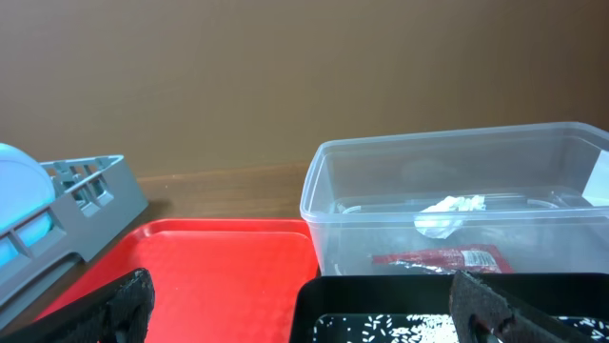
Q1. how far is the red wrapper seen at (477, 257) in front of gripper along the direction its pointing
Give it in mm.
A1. 139

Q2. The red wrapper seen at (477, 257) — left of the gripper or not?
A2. no

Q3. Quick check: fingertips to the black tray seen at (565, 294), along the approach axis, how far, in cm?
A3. 12.0

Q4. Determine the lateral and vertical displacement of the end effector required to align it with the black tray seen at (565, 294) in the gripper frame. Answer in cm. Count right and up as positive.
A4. [22.1, -12.9]

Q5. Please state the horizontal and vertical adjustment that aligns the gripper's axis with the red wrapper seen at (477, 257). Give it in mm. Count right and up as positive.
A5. [151, -106]

